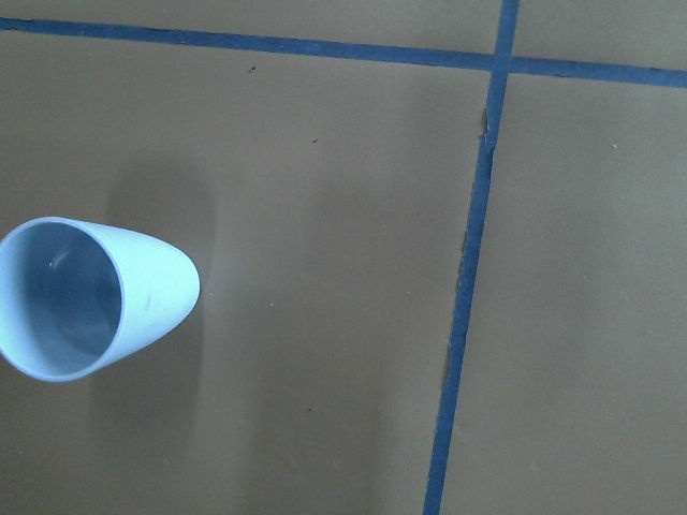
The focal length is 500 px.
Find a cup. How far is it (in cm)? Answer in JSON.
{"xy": [91, 292], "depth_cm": 31.1}
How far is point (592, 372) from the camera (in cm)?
29.8
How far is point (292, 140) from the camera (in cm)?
32.4
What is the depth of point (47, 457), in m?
0.354
